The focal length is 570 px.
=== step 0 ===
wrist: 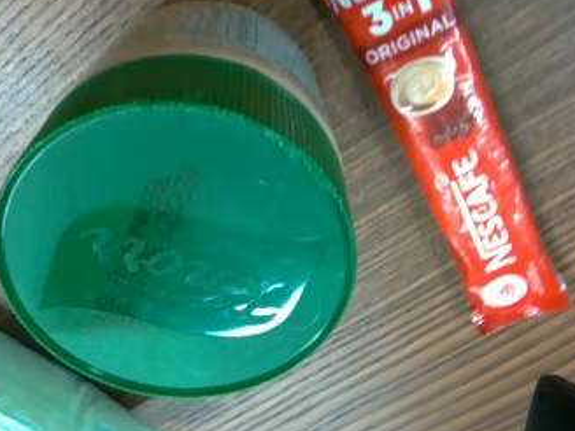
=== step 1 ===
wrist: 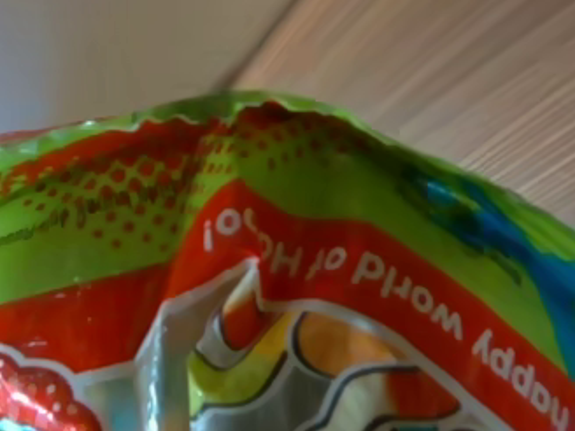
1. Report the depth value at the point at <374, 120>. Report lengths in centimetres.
32.9 centimetres
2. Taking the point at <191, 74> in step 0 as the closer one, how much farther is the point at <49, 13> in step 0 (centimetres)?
6.1 centimetres
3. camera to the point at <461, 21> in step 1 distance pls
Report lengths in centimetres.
28.7 centimetres
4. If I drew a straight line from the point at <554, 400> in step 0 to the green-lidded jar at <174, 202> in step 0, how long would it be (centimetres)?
6.8 centimetres
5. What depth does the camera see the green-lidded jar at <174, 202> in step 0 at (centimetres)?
9.5 centimetres
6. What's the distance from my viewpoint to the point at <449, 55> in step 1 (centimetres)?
29.4 centimetres
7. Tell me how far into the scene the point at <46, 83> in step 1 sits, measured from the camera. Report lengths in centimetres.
29.1 centimetres
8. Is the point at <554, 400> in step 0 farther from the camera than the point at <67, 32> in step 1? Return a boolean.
false
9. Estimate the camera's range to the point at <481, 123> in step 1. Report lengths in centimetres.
29.0 centimetres
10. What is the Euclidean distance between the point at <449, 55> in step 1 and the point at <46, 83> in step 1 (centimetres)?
21.1 centimetres
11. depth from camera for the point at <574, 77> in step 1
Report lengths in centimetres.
26.0 centimetres
